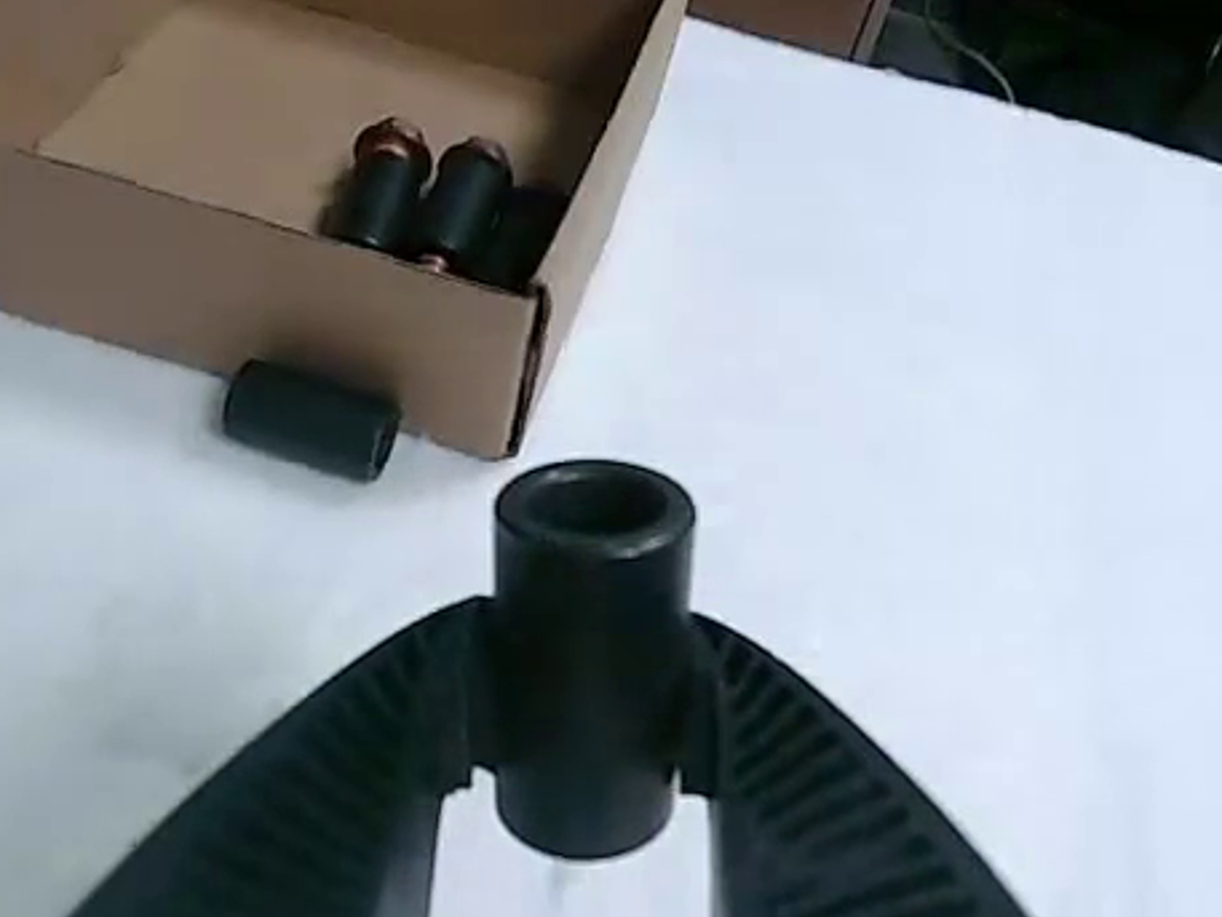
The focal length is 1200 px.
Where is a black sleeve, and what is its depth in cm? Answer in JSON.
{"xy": [592, 650], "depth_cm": 12.0}
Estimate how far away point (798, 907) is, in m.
0.089
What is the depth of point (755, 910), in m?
0.088
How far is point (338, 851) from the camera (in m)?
0.094
